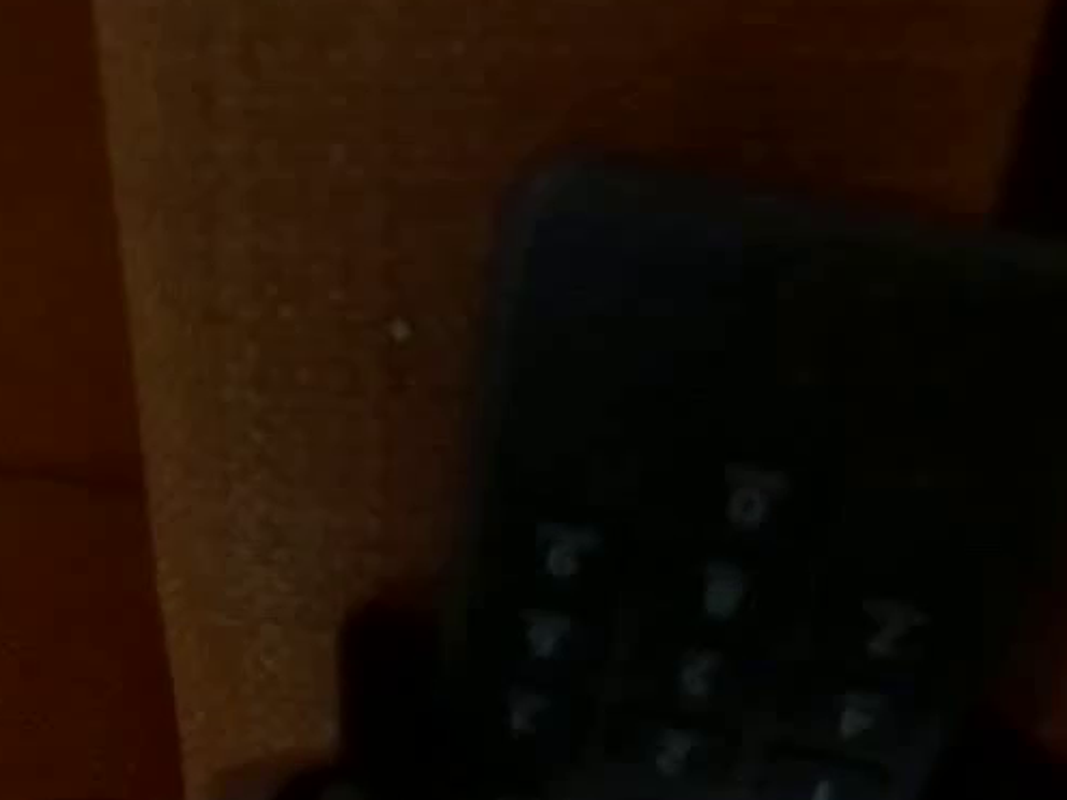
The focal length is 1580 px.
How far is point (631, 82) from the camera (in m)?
0.13
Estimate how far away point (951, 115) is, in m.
0.13
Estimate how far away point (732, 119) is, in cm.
13.3
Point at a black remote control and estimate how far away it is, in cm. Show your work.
Location: (803, 390)
Edge pixels: (456, 579), (991, 680)
Size in the image = √((991 - 456)² + (680 - 579)²) = 544 px
Real size ≈ 4.5 cm
Distance = focal length · real size / size in the image = 1580 · 4.5 / 544 = 13.1 cm
